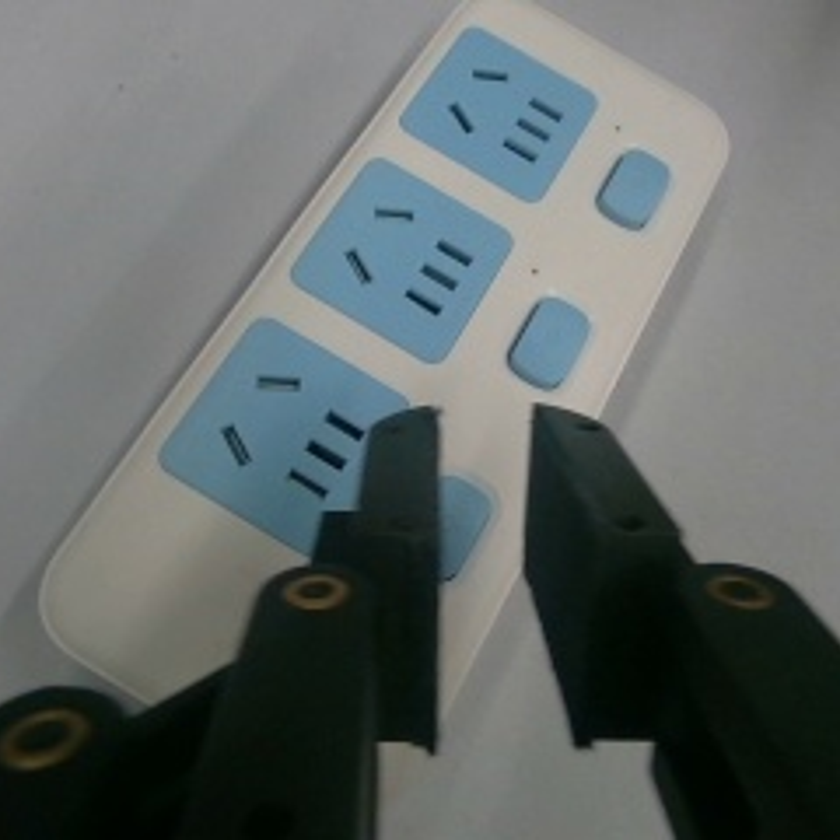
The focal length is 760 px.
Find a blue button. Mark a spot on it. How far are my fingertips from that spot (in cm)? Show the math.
Where the fingertips would meet: pixel (478, 470), depth: about 11.4 cm
Blue button: pixel (631, 194), depth: about 16.0 cm
Ahead = object depth - fingertip depth = 16.0 - 11.4 = 4.6 cm
Right of the fingertips: about 3.6 cm
Down from the fingertips: about -5.5 cm
Distance = sqrt(ahead^2 + right^2 + down^2) = sqrt(4.6^2 + 3.6^2 + (-5.5)^2) = 8.0 cm
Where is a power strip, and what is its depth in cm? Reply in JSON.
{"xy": [456, 288], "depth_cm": 15.0}
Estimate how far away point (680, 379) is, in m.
0.184
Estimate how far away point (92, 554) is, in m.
0.128
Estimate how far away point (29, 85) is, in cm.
18.2
